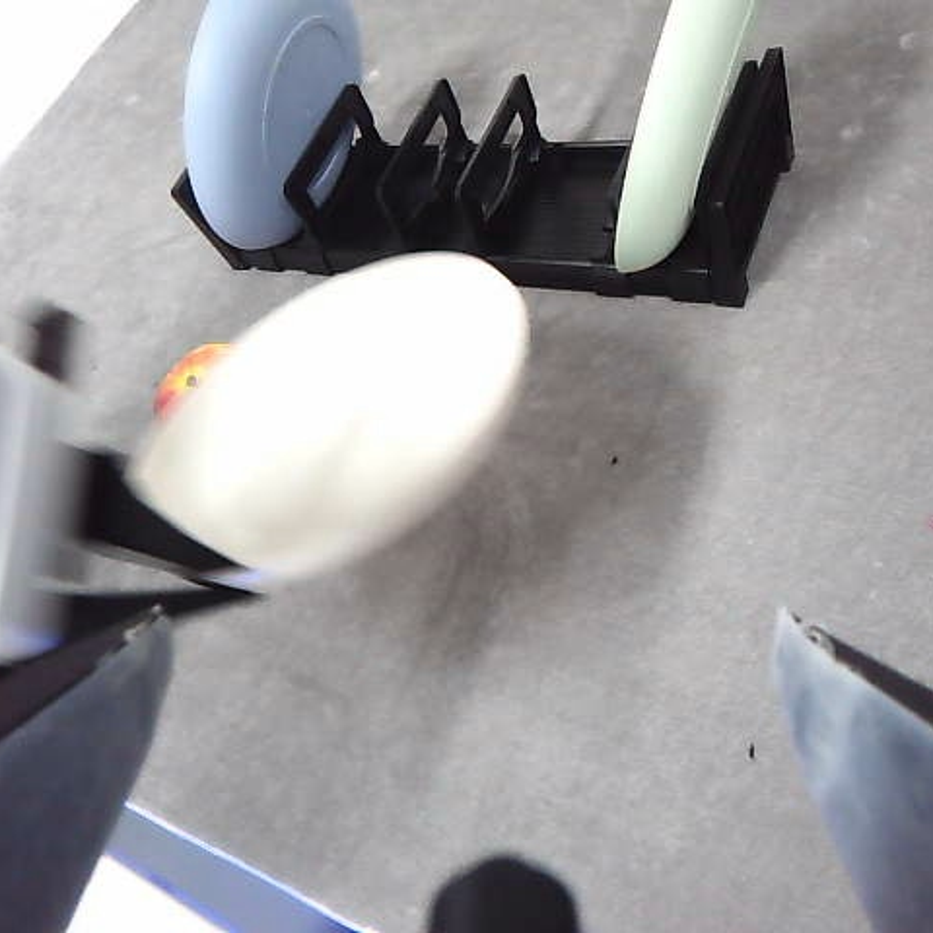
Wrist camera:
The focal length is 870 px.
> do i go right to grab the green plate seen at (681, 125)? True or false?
true
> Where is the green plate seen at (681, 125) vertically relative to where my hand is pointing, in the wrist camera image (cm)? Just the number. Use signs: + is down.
-7.1
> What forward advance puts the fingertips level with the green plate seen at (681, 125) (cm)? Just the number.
28.7
